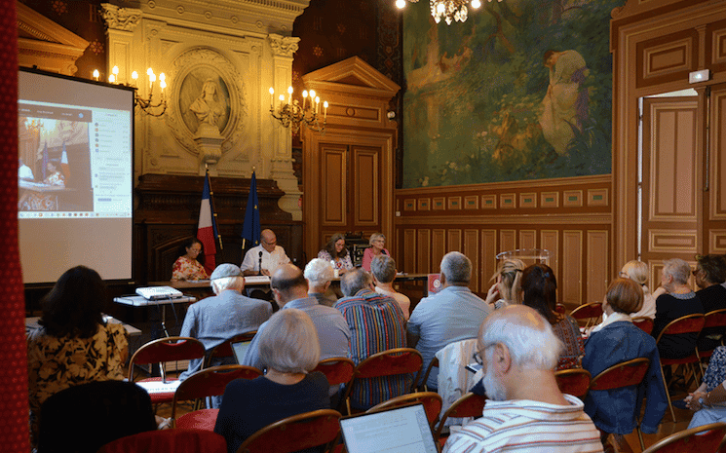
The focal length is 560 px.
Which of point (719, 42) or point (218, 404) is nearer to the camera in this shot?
point (218, 404)

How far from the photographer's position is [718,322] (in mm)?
4477

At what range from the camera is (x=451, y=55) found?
34.5ft

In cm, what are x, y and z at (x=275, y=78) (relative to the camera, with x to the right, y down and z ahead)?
(-146, -247, 932)

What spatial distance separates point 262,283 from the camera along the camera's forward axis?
21.4 feet

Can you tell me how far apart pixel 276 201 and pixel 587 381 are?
23.2 feet

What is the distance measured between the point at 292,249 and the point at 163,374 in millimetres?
5898

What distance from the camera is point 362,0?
10.6 meters

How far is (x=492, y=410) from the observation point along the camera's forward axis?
1.34m

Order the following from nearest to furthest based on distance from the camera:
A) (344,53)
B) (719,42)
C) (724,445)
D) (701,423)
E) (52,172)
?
(724,445) → (701,423) → (52,172) → (719,42) → (344,53)

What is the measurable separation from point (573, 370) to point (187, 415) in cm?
197

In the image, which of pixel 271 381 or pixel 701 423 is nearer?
pixel 271 381

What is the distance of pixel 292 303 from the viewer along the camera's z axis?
10.9ft

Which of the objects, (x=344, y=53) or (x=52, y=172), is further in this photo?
(x=344, y=53)

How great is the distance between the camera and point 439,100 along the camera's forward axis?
10.7 metres

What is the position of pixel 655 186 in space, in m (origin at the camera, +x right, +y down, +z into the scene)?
(3.94, -0.54, 7.52)

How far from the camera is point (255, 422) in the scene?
2006 mm

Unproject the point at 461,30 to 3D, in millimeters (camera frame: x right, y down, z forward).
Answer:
(1813, -3609, 10289)

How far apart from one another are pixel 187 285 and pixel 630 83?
6424 millimetres

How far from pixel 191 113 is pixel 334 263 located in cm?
331

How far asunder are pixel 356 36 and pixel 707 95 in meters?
6.05

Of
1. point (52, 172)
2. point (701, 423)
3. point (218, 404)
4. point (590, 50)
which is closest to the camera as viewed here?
point (701, 423)

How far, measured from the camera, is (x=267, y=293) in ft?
23.3
